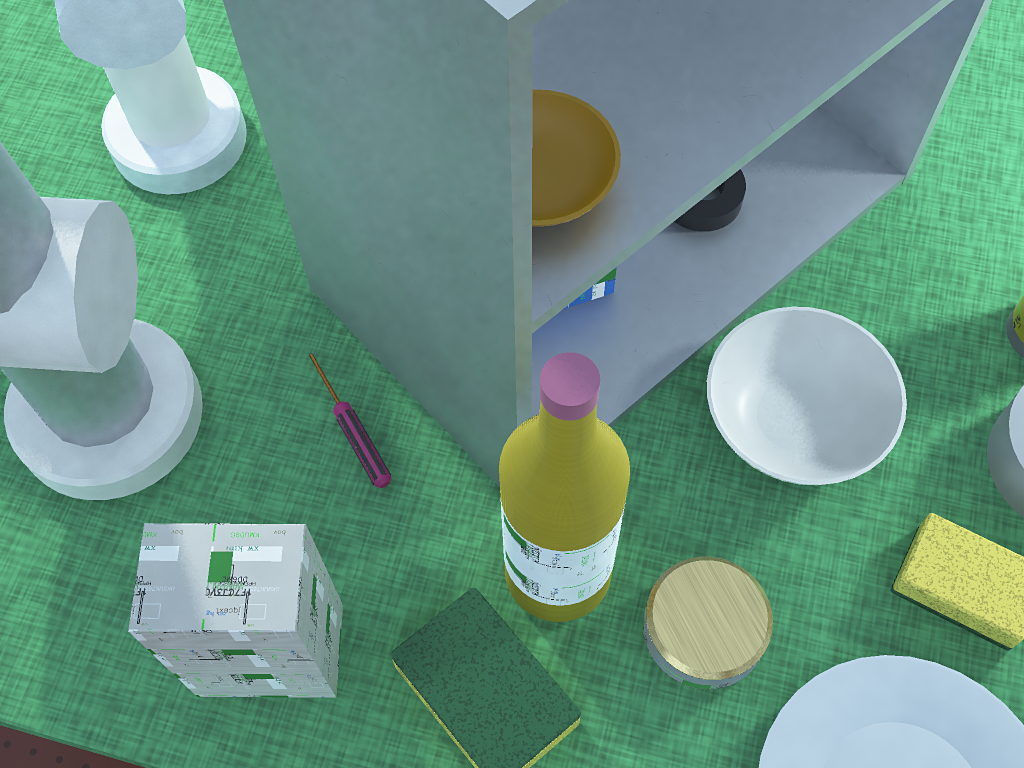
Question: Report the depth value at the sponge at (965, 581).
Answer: 86cm

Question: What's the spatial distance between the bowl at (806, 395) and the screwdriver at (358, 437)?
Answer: 34cm

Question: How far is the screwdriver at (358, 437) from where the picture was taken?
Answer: 93cm

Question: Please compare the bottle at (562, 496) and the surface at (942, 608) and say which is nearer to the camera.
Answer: the bottle at (562, 496)

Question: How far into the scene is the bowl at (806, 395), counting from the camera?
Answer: 95cm

